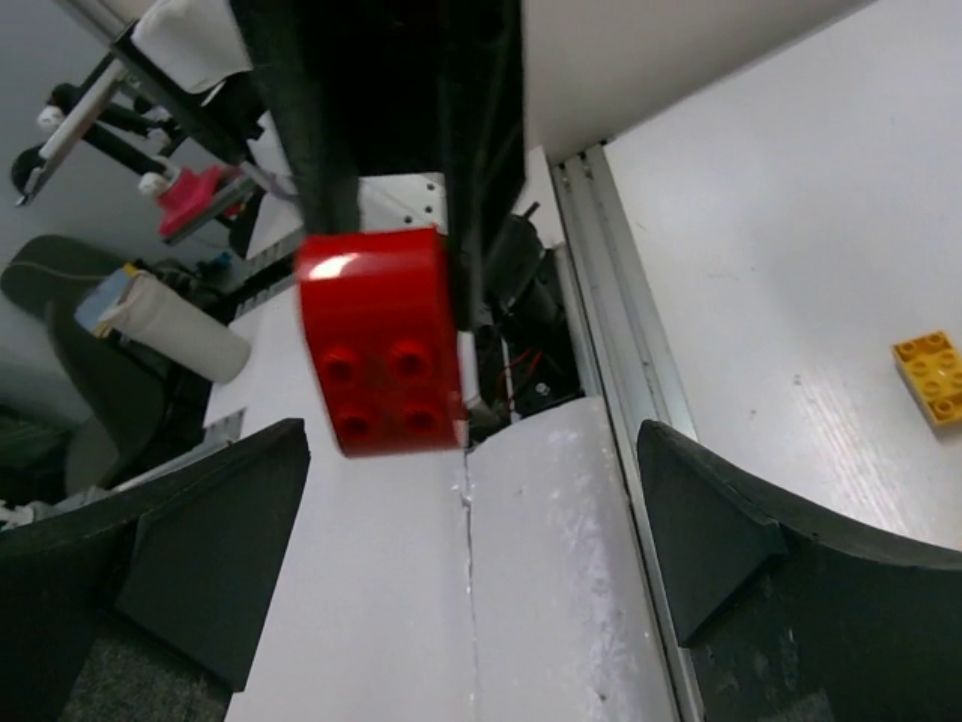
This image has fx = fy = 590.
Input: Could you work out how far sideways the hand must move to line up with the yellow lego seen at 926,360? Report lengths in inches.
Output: Right: 11.5 inches.
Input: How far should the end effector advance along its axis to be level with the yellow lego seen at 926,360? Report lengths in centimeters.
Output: About 16.9 centimeters.
